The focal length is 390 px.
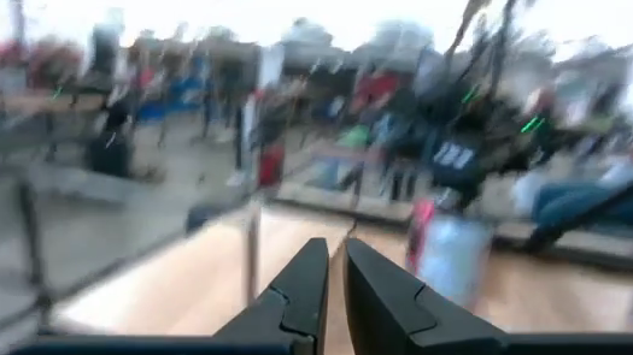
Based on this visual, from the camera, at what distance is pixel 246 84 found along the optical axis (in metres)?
4.181

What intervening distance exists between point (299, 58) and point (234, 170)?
1.360 m

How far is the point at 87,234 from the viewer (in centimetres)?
259.4

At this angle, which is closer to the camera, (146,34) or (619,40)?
(619,40)

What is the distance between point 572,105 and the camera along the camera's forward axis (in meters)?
3.172

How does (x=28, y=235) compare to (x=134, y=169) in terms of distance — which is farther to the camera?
(x=134, y=169)

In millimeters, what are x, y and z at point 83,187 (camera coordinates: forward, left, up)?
(3567, 2187, -90)

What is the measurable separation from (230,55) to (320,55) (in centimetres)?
97.2

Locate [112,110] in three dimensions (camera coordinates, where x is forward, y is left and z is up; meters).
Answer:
(3.893, 2.071, 0.686)

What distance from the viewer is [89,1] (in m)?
3.551

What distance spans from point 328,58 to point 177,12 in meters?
1.677

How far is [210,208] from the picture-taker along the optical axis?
0.692 metres

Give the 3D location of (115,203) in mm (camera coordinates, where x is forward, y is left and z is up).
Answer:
(3309, 1750, -230)

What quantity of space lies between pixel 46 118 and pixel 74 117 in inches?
9.08

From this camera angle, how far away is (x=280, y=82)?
13.419 ft

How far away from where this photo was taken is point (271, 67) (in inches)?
160.24

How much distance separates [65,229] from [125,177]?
106.3 cm

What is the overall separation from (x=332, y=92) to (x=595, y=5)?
2.188 m

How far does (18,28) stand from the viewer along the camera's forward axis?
3103 millimetres

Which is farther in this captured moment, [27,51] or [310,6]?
[310,6]

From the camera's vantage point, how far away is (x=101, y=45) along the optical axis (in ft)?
12.143

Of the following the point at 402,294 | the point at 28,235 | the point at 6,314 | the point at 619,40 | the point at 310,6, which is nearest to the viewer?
the point at 402,294

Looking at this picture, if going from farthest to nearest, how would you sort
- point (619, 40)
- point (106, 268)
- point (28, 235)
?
point (619, 40), point (28, 235), point (106, 268)
